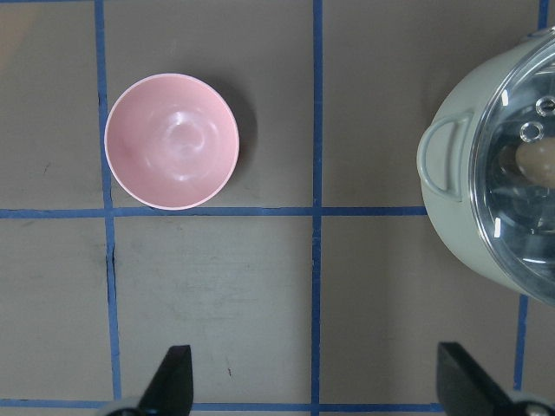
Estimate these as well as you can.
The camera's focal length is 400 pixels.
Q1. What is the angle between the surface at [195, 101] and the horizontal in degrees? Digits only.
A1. 54

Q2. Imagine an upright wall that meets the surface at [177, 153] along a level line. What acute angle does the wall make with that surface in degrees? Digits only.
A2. 88

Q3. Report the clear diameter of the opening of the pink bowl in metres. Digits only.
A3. 0.125

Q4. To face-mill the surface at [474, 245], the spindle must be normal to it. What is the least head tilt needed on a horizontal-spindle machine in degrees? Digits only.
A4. 5

